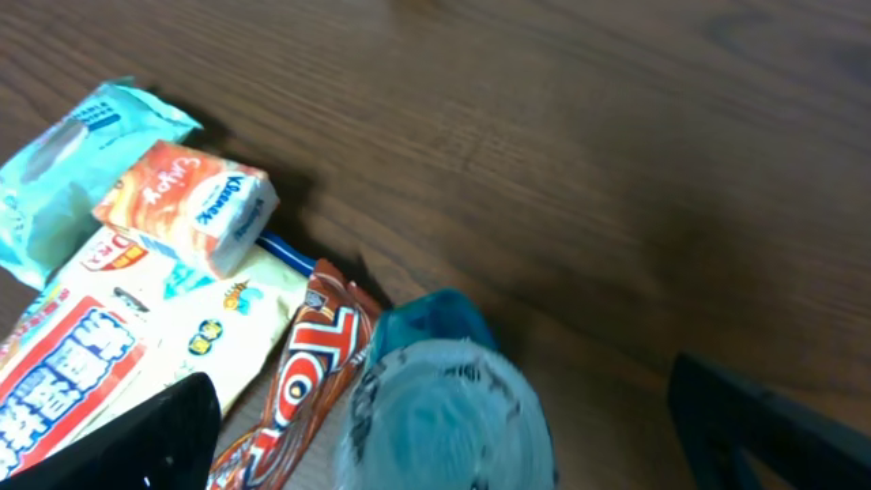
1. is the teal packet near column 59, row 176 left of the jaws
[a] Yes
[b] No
[a] Yes
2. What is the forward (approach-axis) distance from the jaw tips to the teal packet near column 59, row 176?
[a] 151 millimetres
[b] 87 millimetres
[a] 151 millimetres
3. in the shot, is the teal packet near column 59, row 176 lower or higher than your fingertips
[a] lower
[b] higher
[b] higher
